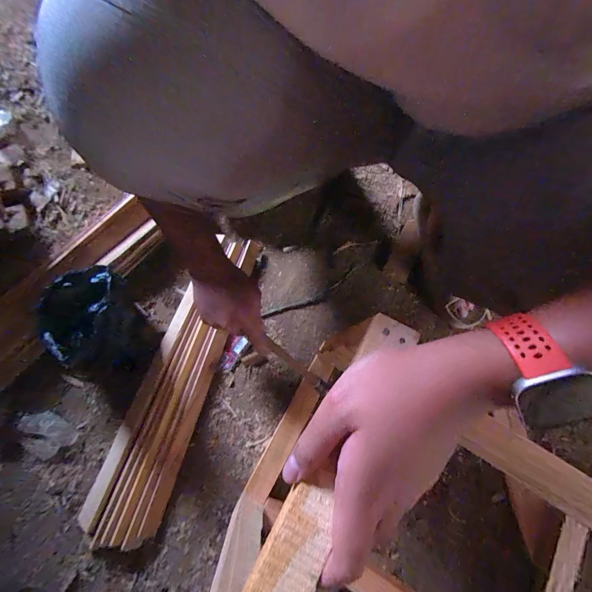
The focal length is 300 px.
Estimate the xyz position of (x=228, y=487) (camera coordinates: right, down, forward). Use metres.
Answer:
(-0.113, 0.324, 0.509)

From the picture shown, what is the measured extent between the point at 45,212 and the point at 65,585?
635 millimetres

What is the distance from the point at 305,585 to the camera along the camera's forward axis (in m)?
0.189

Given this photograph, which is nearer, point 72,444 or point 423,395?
point 423,395

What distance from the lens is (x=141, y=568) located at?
18.38 inches

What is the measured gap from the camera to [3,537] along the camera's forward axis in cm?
47.3

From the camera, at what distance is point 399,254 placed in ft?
2.056

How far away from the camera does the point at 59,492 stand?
0.493 metres

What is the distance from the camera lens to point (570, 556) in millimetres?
484

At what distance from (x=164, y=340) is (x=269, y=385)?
20.5 centimetres

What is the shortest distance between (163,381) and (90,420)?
5.75 inches

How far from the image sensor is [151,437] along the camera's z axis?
1.617ft

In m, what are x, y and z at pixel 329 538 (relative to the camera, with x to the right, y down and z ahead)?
(0.022, 0.158, 0.196)

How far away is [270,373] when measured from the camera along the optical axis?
550 millimetres

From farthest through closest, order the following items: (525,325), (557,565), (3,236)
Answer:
(3,236)
(557,565)
(525,325)

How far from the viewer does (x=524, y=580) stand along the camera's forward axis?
0.486 metres

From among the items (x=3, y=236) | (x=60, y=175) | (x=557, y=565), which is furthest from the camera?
(x=60, y=175)

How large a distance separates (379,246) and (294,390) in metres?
0.339

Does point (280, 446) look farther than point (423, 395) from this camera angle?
Yes

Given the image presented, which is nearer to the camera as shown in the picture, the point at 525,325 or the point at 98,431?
the point at 525,325

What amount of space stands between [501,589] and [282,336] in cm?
54.4

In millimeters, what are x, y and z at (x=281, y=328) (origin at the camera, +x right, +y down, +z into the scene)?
(-26, 61, 569)

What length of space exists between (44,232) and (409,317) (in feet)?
2.413
